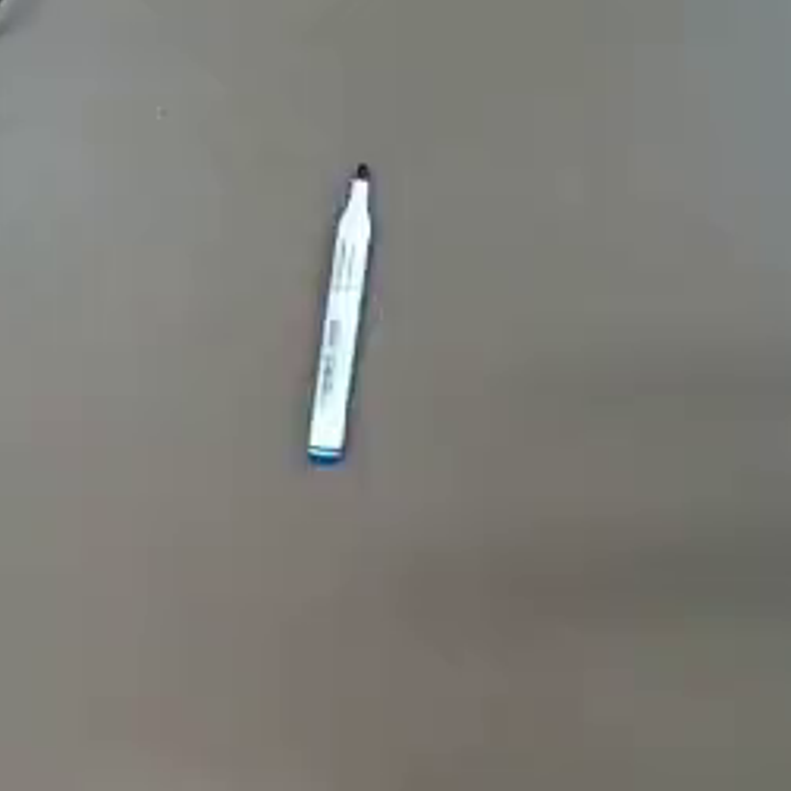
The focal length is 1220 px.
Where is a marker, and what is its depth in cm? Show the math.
Location: (356, 227)
Edges: (323, 463), (361, 167)
Size in the image = sqrt((361 - 323)^2 + (463 - 167)^2) = 298 px
True size ≈ 13.7 cm
Distance = focal length * true size / size in the image = 1220 * 13.7 / 298 = 56.1 cm
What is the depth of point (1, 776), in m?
0.621
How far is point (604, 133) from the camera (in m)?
0.552
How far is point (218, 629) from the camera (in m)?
0.603
